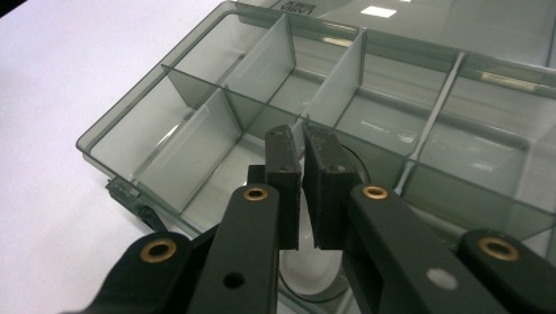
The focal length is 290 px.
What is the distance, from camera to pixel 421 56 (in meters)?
0.14

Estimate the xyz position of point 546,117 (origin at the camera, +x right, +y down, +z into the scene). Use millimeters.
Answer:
(142, -22, 149)

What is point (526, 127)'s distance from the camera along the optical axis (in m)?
0.15

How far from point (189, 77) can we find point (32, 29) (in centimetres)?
27.9

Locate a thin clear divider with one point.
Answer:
(341, 72)

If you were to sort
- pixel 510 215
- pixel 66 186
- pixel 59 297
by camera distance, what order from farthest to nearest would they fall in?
pixel 66 186
pixel 59 297
pixel 510 215

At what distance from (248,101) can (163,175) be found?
54 millimetres

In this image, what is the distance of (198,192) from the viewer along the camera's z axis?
162mm

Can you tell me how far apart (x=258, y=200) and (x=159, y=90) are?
0.13 m

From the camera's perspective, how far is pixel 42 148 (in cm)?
20.5

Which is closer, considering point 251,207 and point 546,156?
point 251,207

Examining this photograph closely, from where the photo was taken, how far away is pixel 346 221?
0.08 m

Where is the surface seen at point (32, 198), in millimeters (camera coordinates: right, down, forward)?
(-158, 26, 183)

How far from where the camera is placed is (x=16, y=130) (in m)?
0.22

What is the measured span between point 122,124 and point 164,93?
1.25 inches

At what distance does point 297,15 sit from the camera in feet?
0.53

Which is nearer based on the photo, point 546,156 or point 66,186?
point 546,156

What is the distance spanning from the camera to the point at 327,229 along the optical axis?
3.31 inches
